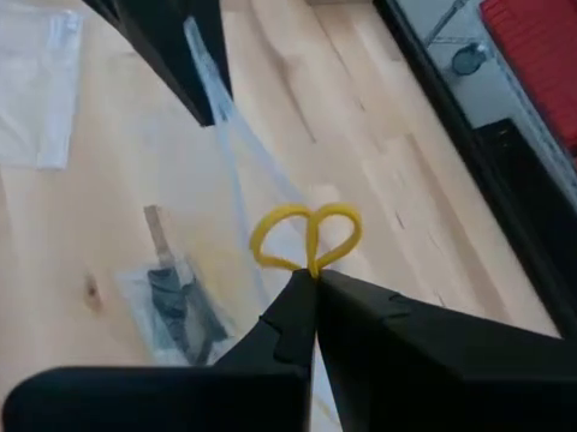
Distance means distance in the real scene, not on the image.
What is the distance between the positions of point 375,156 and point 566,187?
0.98m

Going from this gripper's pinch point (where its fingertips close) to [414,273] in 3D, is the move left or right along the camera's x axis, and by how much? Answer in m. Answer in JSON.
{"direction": "right", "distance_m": 0.112}

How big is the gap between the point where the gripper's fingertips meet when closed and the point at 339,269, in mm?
242

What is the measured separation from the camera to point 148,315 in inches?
10.87

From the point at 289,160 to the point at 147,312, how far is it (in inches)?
7.37

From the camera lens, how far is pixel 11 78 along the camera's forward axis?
307mm

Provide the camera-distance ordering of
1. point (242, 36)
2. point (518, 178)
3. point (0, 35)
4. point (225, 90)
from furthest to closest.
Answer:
1. point (518, 178)
2. point (242, 36)
3. point (0, 35)
4. point (225, 90)

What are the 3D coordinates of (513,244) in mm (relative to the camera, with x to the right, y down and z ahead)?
(246, 31, 432)

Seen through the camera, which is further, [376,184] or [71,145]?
[376,184]

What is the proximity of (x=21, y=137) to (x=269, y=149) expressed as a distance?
20.5 cm

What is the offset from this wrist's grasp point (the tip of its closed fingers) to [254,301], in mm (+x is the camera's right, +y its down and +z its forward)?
(-34, 49, 199)

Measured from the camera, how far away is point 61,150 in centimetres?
29.9

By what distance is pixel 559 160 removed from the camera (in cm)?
112.3

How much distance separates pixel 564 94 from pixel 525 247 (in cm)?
96.6

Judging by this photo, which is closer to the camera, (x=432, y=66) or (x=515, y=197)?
(x=515, y=197)

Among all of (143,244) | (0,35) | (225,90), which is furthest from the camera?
(0,35)

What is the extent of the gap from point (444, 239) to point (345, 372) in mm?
368

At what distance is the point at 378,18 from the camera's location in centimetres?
51.1

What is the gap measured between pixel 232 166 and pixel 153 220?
0.284ft

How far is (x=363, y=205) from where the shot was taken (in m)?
0.38

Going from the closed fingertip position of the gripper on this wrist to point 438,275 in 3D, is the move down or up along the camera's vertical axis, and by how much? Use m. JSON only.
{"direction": "down", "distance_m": 0.039}

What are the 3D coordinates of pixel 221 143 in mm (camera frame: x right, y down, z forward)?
(-61, -66, 354)

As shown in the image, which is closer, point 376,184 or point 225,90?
point 225,90

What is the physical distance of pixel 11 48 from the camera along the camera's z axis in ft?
1.04

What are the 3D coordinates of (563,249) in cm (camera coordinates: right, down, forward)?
(47.7, 5.8, 68.8)

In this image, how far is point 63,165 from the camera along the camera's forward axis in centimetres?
29.5

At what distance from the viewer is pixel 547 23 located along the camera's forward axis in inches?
45.91
